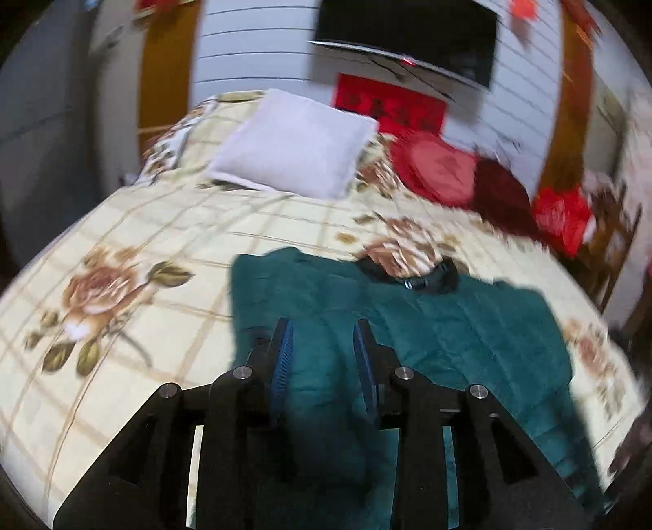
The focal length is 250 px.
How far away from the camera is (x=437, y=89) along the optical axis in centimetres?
80.0

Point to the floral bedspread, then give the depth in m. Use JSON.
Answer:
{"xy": [142, 228], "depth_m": 0.404}

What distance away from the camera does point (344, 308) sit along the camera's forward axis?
0.24 metres

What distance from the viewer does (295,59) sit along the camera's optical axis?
0.77 m

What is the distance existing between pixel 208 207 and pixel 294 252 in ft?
0.99

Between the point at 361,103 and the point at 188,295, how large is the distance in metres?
0.98

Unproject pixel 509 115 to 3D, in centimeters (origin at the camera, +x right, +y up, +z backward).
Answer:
(90.6, 73.3, -79.3)

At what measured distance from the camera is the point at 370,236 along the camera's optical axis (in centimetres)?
49.6

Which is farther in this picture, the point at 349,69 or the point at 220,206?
the point at 349,69

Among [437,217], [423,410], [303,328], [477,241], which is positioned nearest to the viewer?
[423,410]

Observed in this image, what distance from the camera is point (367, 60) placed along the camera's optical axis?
75.9cm

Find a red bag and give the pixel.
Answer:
(562, 215)

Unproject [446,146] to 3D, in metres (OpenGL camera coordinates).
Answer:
(0.536, 0.524, -0.906)

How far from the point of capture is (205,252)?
1.245 ft

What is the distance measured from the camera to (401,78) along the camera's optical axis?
0.80 metres

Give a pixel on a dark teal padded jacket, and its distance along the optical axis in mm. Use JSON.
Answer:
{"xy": [468, 326], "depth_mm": 248}

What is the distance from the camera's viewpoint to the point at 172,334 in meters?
0.25

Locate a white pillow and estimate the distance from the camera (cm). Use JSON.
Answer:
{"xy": [294, 142], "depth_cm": 63.7}

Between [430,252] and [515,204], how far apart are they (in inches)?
34.91

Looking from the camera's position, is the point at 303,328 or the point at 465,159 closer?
the point at 303,328

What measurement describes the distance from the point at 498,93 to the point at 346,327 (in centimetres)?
129.3
